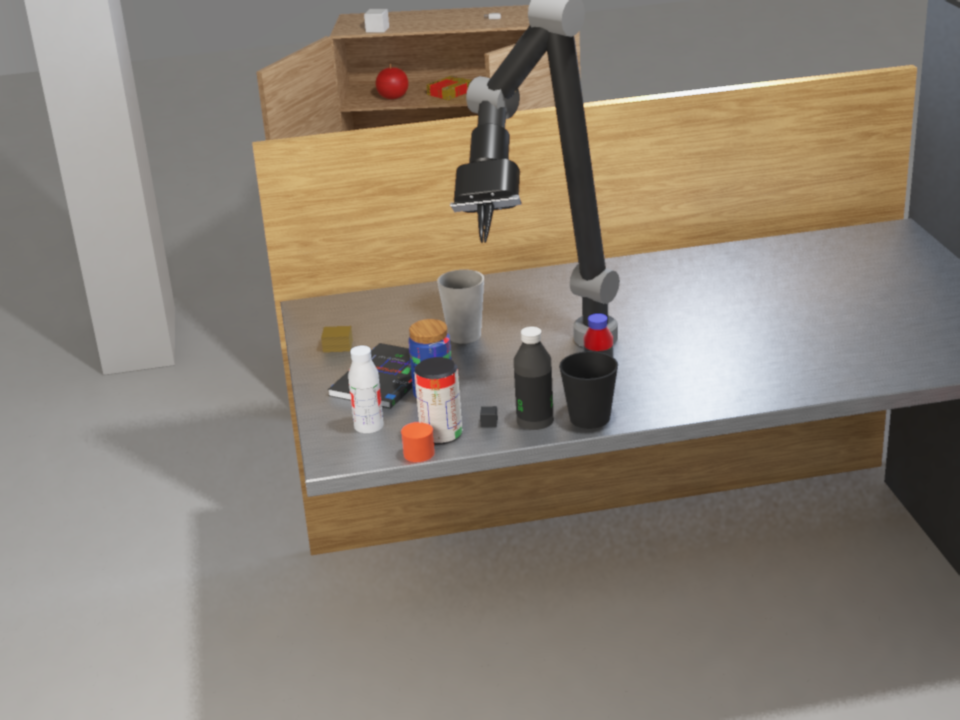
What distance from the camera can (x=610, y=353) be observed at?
232.2 centimetres

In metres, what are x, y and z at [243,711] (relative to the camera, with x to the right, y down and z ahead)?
(-0.438, 0.651, 2.648)

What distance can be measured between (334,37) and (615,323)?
4.130 ft

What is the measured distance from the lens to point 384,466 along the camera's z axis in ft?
7.126

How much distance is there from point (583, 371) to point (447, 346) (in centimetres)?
22.2

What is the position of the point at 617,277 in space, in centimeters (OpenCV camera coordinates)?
(23.4, -14.0, 242.9)

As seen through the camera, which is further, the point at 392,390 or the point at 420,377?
the point at 392,390

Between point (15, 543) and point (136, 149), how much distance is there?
1047 mm

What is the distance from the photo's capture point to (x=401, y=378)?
7.821ft

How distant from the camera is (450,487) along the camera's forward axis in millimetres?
3049

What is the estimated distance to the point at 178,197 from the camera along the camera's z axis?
4952 millimetres

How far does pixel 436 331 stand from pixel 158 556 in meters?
1.129

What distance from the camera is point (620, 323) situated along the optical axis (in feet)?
8.332

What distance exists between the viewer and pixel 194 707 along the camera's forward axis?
2.666 m

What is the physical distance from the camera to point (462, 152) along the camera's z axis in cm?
270.3

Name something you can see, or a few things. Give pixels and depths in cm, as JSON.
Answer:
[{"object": "block", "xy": [337, 339], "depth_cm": 249.6}, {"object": "can", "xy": [439, 398], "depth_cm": 217.7}]

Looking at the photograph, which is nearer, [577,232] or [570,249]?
[577,232]
